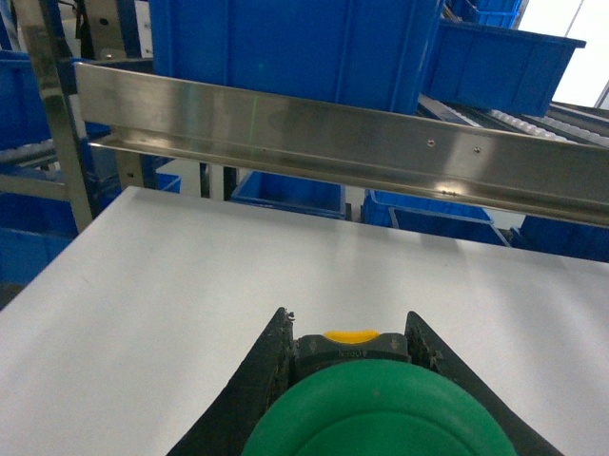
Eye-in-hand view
**closest to cam between the surface at column 358, row 236 and the green button seen at column 381, row 418?
a: the surface at column 358, row 236 b: the green button seen at column 381, row 418**
b

**closest to cam between the surface at column 508, row 206 and the surface at column 546, row 400?
a: the surface at column 546, row 400 b: the surface at column 508, row 206**
a

**closest to cam between the surface at column 345, row 271 and the surface at column 509, row 400?
a: the surface at column 509, row 400 b: the surface at column 345, row 271**
a

**closest to cam between the surface at column 512, row 90 and the surface at column 319, row 64?
a: the surface at column 319, row 64 b: the surface at column 512, row 90**
a

**If you stretched a string from the surface at column 319, row 64 straight to the green button seen at column 381, row 418, how long would it be?
a: 81.7 centimetres b: 45.1 centimetres**
b

**How far apart are the surface at column 345, row 271 and the surface at column 546, row 400 in real space, point to point?
a: 44.3 centimetres b: 25.0 centimetres c: 78.3 centimetres**
b

